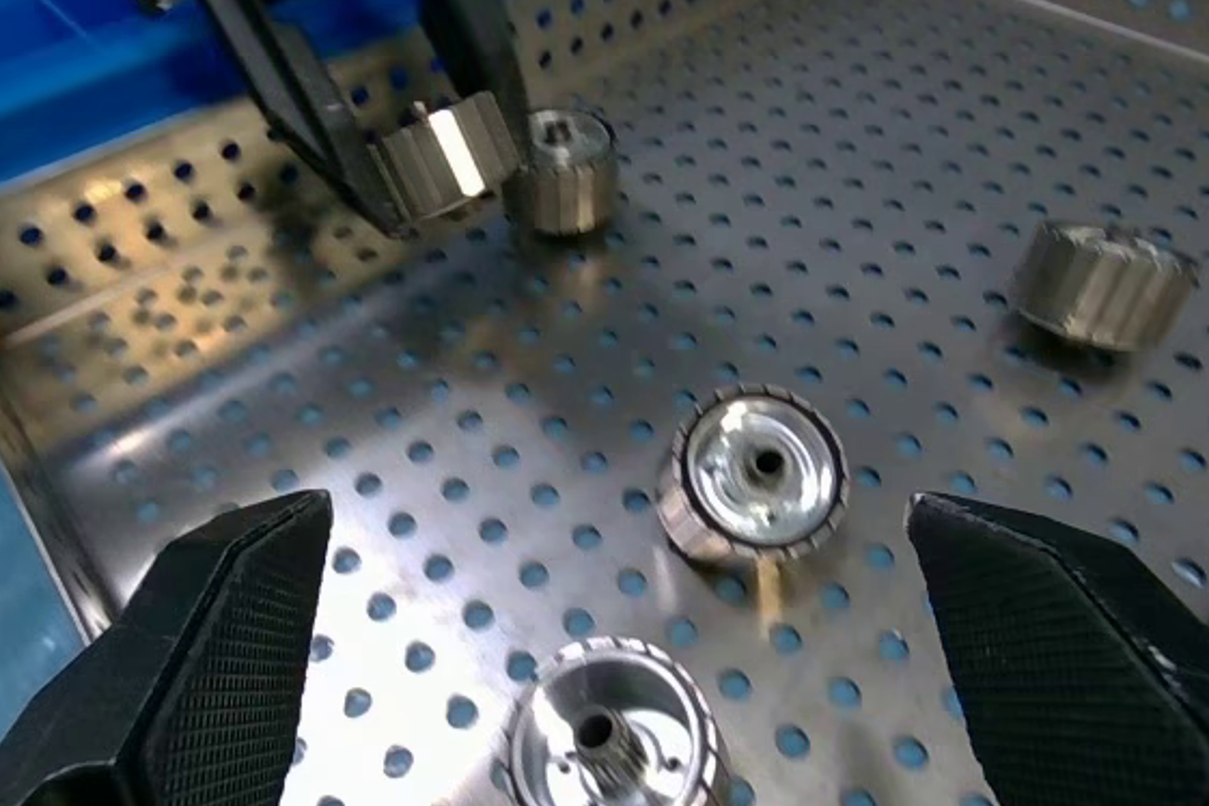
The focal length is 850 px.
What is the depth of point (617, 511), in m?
0.20
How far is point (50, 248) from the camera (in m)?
0.24
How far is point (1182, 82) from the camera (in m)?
0.30
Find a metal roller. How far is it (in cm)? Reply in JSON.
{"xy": [1102, 285], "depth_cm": 20.2}
